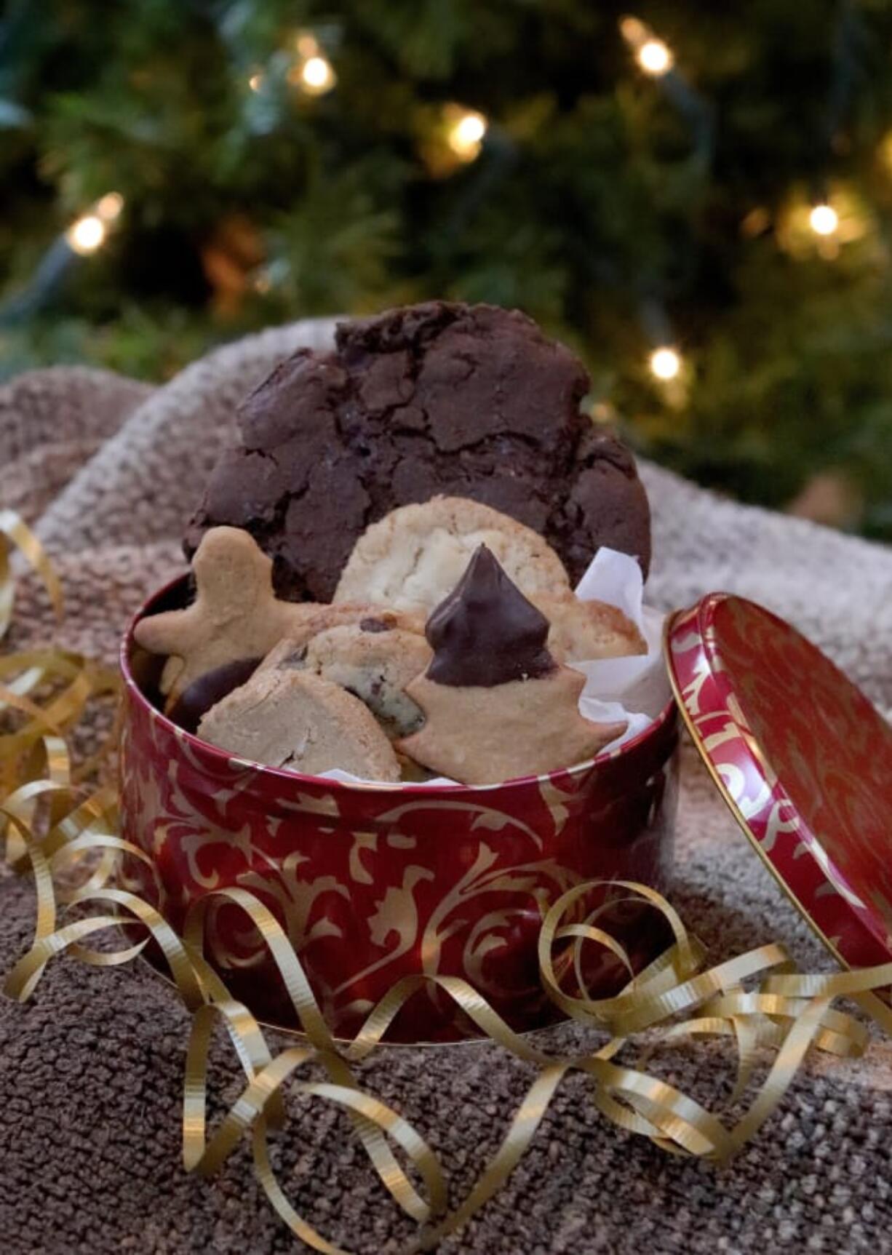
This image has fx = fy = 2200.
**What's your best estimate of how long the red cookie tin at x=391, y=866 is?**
16.1 cm

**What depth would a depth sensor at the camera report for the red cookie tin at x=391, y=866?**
63.6 cm

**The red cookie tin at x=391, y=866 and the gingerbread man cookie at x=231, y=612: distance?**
10.9 cm

